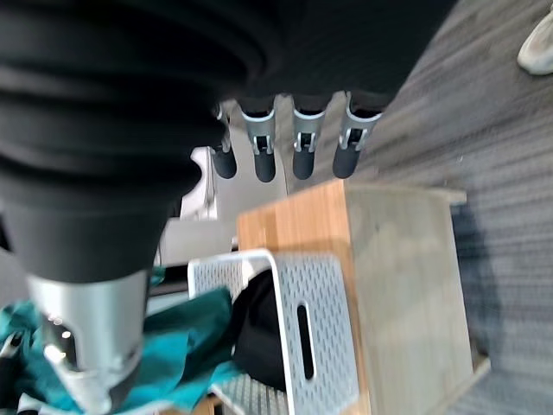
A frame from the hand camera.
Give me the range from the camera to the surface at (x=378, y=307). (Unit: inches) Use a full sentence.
The surface at (x=378, y=307) lies at roughly 15.3 inches from the camera.
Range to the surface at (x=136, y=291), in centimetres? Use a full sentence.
Measured from the camera, the surface at (x=136, y=291) is 7.5 centimetres away.
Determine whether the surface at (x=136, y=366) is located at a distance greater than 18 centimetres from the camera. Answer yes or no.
No.
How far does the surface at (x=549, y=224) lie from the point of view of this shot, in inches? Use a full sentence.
Measured from the camera, the surface at (x=549, y=224) is 21.0 inches away.
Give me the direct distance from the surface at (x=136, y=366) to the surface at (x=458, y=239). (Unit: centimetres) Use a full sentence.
As the crow flies, the surface at (x=136, y=366) to the surface at (x=458, y=239) is 76.0 centimetres.
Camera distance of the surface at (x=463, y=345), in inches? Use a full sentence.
Relative to the camera, the surface at (x=463, y=345) sits at a depth of 20.5 inches.
